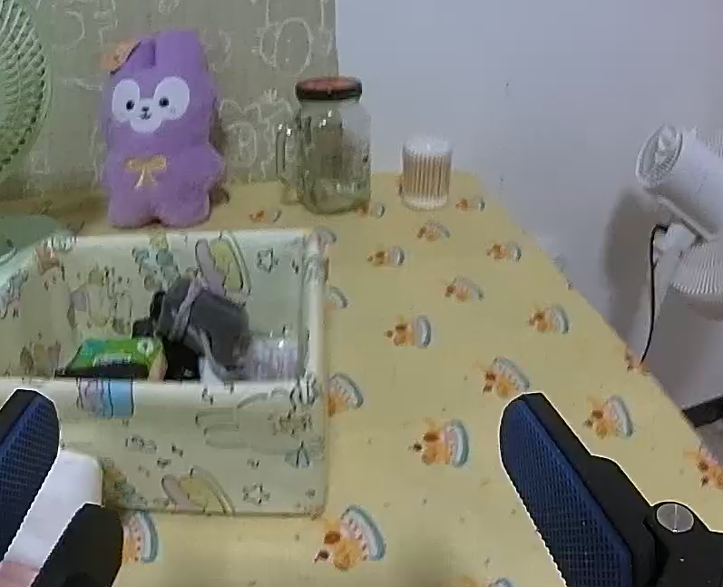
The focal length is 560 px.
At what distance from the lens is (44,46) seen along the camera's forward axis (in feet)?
1.269

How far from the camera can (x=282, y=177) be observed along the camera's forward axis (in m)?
0.703

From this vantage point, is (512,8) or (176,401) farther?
(512,8)

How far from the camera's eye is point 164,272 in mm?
362

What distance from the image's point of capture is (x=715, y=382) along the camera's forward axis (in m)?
1.176

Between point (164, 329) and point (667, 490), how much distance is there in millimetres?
326

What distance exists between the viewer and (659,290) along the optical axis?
2.395 feet

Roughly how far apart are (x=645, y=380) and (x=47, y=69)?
549 millimetres

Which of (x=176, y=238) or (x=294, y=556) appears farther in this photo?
(x=176, y=238)

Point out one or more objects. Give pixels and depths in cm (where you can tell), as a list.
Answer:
- purple plush (161,145): 55.3 cm
- green tissue pack (115,357): 29.9 cm
- patterned fabric box (229,435): 24.7 cm
- white folded cloth (70,481): 22.4 cm
- glass jar (333,145)
- small swab pot (425,172): 61.4 cm

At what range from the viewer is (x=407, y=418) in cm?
35.6

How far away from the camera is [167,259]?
35.9 centimetres

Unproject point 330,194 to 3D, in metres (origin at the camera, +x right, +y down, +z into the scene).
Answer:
(-0.033, -0.109, 0.610)

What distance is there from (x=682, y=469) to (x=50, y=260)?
1.459 ft

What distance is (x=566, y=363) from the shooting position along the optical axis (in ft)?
1.311

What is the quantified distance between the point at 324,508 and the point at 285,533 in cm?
2.6

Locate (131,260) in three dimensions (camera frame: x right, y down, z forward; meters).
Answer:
(-0.155, -0.021, 0.356)

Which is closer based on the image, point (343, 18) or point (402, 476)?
point (402, 476)
